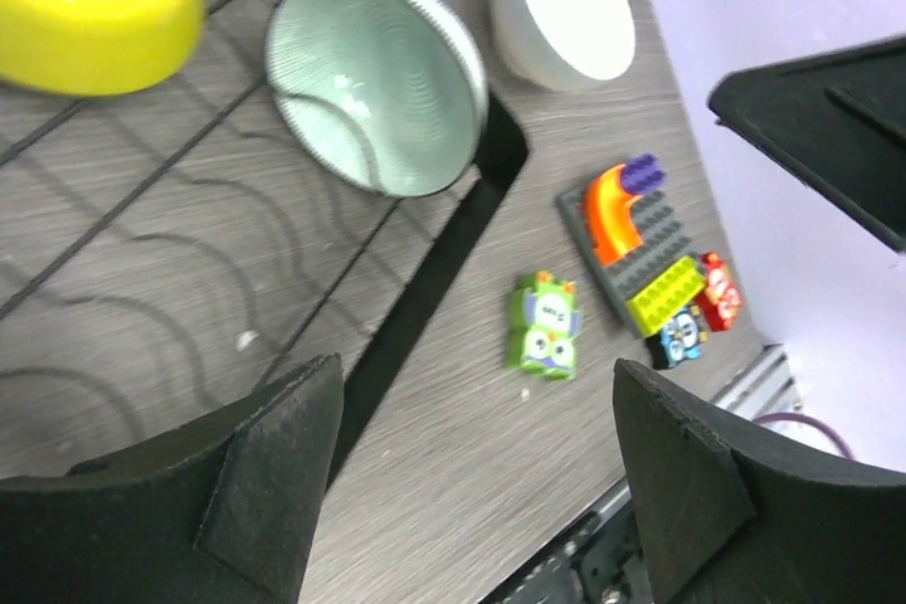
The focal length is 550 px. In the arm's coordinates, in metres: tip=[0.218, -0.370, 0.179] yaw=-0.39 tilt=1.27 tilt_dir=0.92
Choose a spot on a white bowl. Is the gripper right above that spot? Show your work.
White bowl: at (565, 38)
Going straight down, the gripper lands at: (273, 415)
Error right in the picture ≈ 0.137 m
Error up in the picture ≈ 0.253 m
Picture right, in the arm's axes = (cos(yaw), sin(yaw)) = (cos(-0.39), sin(-0.39)) = (0.925, -0.380)
Picture up, in the arm's axes = (-sin(yaw), cos(yaw)) = (0.380, 0.925)
Move = error right × picture right + error up × picture up = 0.137 × (0.925, -0.380) + 0.253 × (0.380, 0.925) = (0.223, 0.182) m
New position = tip + move = (0.218, -0.370) + (0.223, 0.182) = (0.441, -0.188) m
Distance to move = √(0.223² + 0.182²) = 0.288 m
Lined up (within 0.02 m)? 0.288 ≥ 0.02, so no
